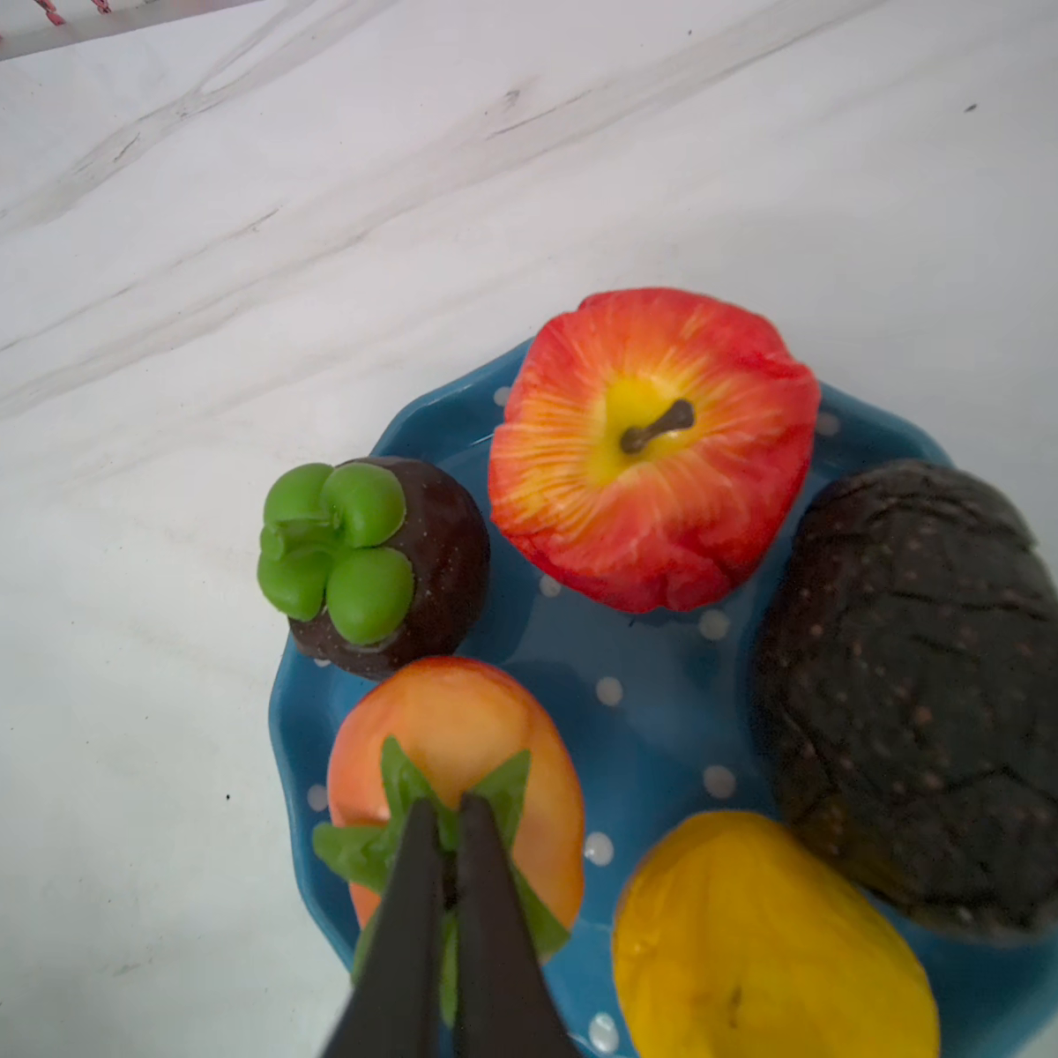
Looking through the camera, the avocado is about 9.5 cm away.
Looking through the camera, the lemon is about 10.5 cm away.
Looking through the camera, the red apple is about 11.2 cm away.
Looking through the camera, the blue dotted fruit bowl is about 16.0 cm away.
Looking through the camera, the green-topped dark fruit is about 14.0 cm away.
Looking through the camera, the persimmon is about 11.0 cm away.
The green-topped dark fruit is roughly 5.8 cm across.
